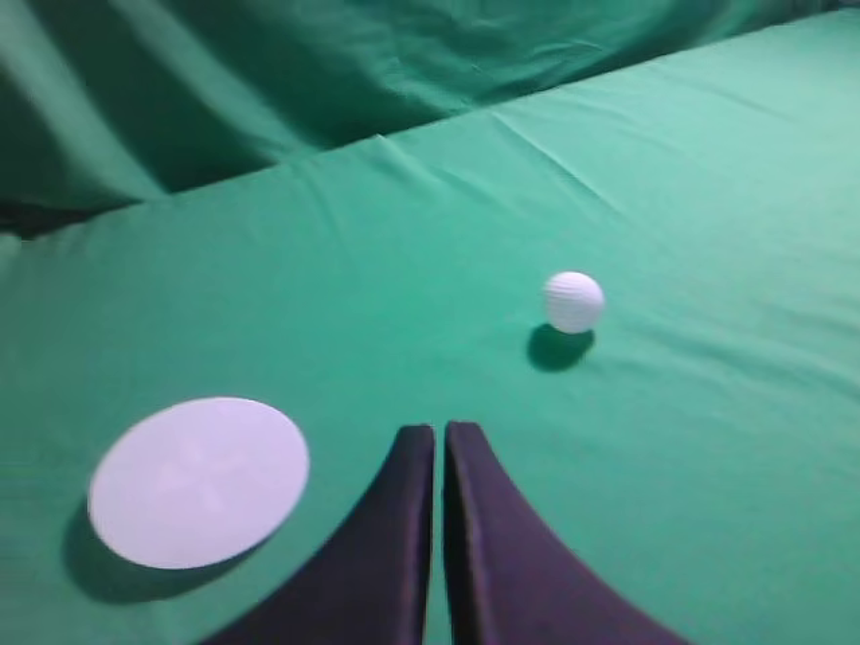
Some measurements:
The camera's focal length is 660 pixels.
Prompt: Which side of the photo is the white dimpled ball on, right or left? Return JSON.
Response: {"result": "right"}

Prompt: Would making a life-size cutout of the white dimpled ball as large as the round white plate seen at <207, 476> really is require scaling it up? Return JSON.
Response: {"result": "yes"}

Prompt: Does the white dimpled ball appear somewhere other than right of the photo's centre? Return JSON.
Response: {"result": "no"}

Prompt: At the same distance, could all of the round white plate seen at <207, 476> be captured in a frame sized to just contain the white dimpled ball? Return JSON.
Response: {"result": "no"}

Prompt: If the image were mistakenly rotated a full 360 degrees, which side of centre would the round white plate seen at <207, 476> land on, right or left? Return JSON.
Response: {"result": "left"}

